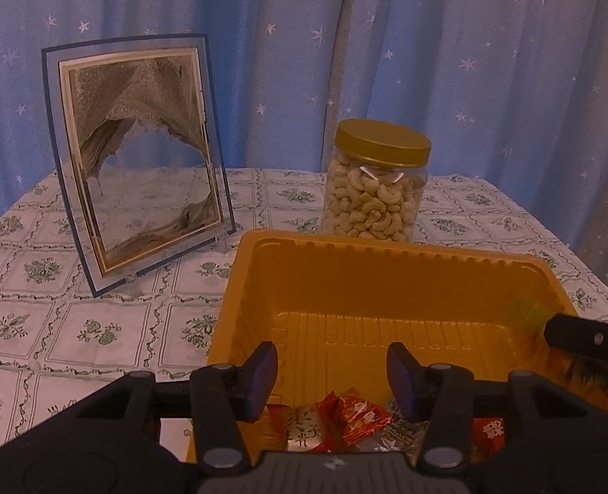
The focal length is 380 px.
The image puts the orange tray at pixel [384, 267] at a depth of 30 centimeters.
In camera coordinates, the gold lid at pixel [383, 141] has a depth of 32 centimeters.
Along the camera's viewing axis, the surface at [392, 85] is 63 centimeters out.
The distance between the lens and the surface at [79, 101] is 26 centimeters.
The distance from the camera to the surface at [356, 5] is 49 centimeters.
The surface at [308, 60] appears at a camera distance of 53 centimeters.
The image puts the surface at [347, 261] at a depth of 30 centimeters.
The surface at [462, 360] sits 28 centimeters from the camera.
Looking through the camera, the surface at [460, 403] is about 8 centimeters away.
